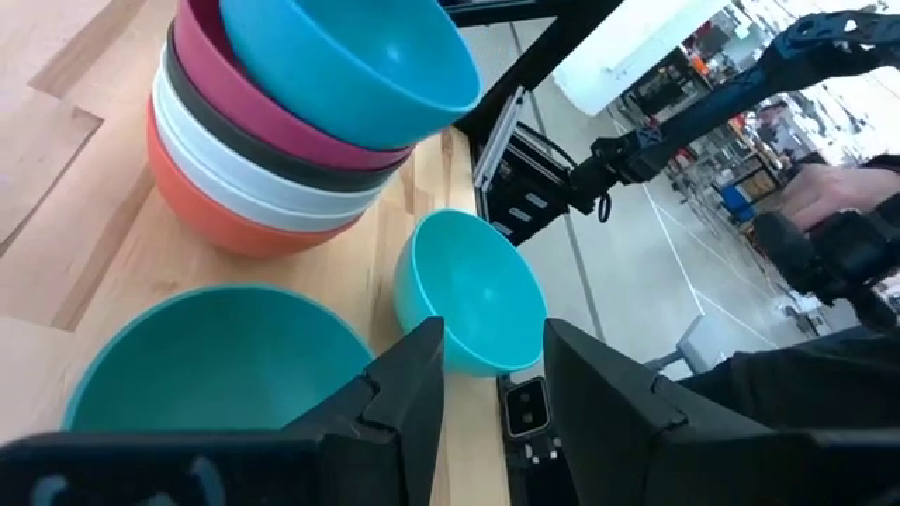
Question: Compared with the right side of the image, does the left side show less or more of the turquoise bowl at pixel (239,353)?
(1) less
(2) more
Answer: 2

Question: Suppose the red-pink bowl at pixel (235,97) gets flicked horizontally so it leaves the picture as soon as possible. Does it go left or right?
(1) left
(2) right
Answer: 1

